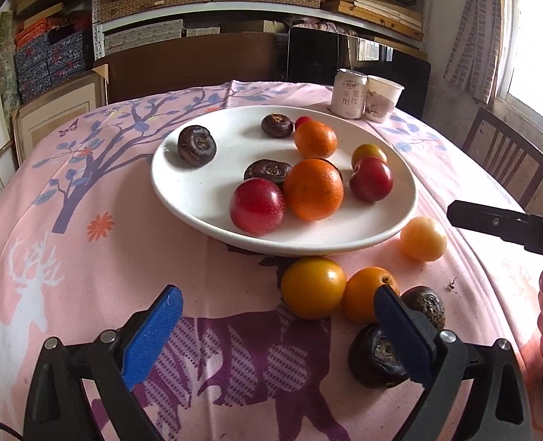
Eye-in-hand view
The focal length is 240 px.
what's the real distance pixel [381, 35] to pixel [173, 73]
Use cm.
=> 116.8
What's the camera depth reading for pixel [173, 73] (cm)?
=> 85.8
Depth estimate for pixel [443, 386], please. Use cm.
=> 3.9
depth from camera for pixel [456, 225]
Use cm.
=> 12.5
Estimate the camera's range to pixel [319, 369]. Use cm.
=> 11.3
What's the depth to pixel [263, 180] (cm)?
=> 15.6
